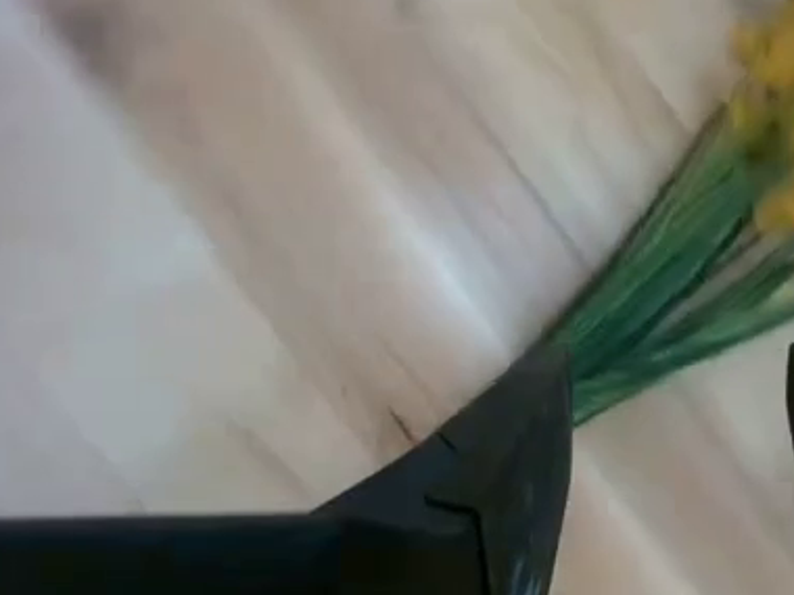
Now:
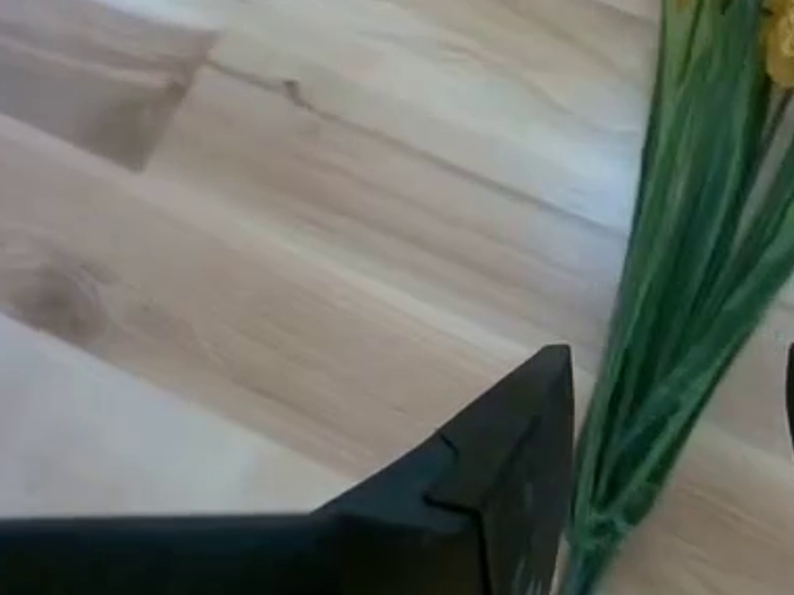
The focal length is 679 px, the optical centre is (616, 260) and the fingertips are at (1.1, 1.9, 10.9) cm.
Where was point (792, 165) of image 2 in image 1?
[743, 286]
